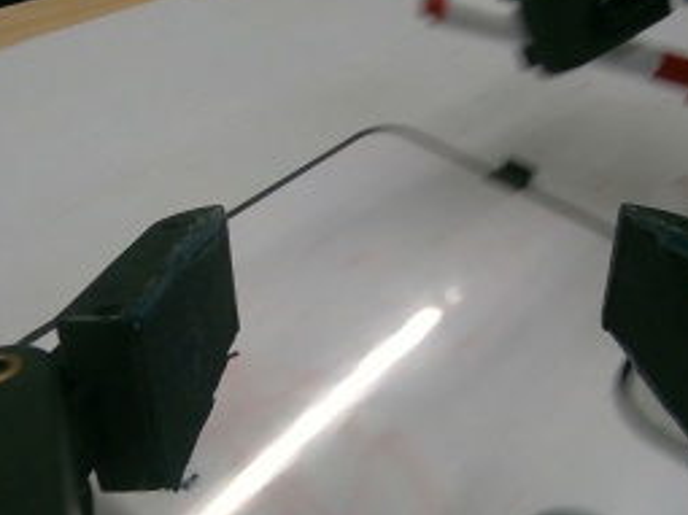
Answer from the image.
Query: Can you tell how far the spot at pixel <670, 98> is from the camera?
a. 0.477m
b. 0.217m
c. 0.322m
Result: c. 0.322m
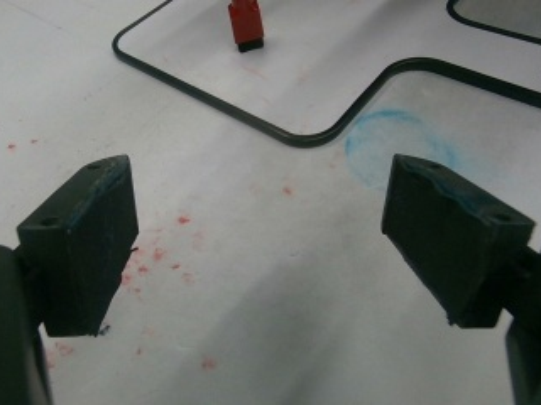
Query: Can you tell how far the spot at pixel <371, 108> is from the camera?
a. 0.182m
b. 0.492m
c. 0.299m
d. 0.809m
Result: a. 0.182m
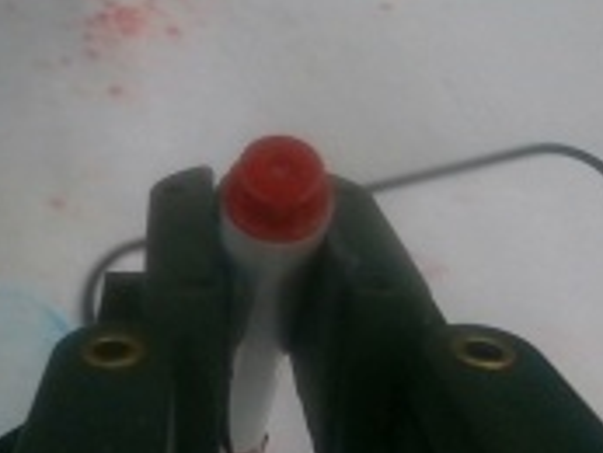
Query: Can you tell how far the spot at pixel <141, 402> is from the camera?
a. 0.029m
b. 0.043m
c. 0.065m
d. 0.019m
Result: c. 0.065m
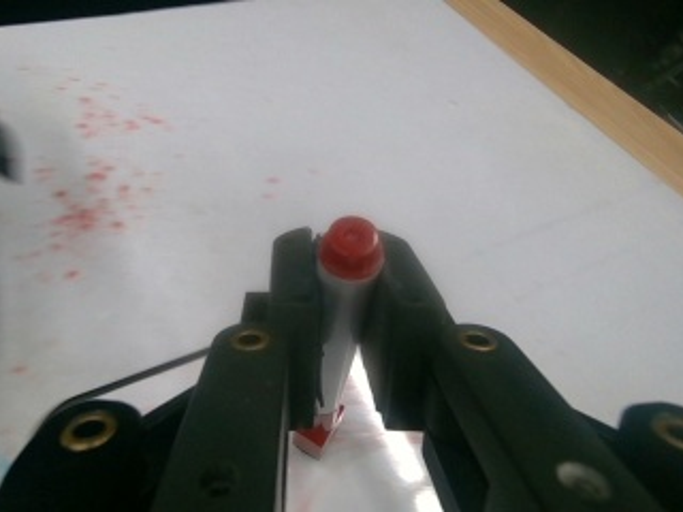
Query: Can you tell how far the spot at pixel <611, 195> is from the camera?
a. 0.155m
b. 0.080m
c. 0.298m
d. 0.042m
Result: c. 0.298m
